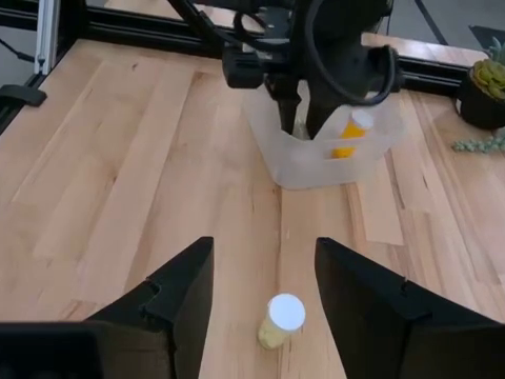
Is the white cap at [286, 312] more than 4 centimetres in width? Write 1 for yes and 0 for no.
Answer:
0
what is distance of the white cap at [286, 312] to the camera
(Unit: cm)
Answer:
24.1 centimetres
